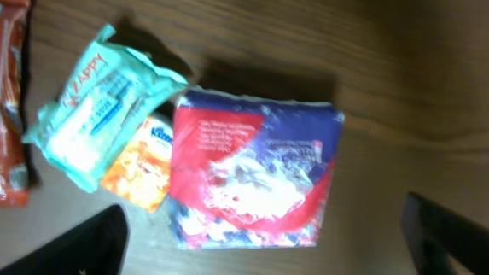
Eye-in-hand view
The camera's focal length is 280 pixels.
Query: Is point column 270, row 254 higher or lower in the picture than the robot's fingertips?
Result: lower
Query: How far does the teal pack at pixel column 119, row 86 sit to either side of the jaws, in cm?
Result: left: 10.2 centimetres
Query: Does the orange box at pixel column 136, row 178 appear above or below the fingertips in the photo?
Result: above
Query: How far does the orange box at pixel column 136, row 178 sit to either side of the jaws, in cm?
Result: left: 9.9 centimetres
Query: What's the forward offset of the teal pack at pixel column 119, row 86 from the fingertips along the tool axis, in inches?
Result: 4.9 inches
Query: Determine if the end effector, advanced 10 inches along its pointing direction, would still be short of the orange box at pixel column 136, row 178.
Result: no
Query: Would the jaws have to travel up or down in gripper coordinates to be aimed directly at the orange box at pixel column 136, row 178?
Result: down
